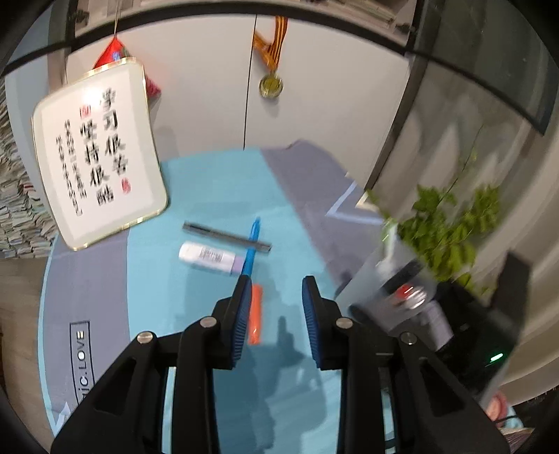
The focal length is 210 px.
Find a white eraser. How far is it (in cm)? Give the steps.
Pixel: (208, 257)
Endpoints: (208, 270), (214, 247)
Apparent size = √((214 − 208)² + (270 − 247)²) = 24 px
Physical size ≈ 2.7 cm
Distance from the camera = focal length × physical size ÷ apparent size = 210 × 2.7 ÷ 24 = 23.6 cm
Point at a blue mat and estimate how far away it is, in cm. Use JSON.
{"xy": [196, 196], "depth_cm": 31.7}
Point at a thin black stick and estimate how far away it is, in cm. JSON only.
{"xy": [224, 236], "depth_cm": 26.8}
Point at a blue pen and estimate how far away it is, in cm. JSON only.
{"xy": [249, 259], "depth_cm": 25.1}
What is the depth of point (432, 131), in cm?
58.8
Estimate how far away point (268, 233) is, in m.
0.29
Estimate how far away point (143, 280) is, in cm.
21.5
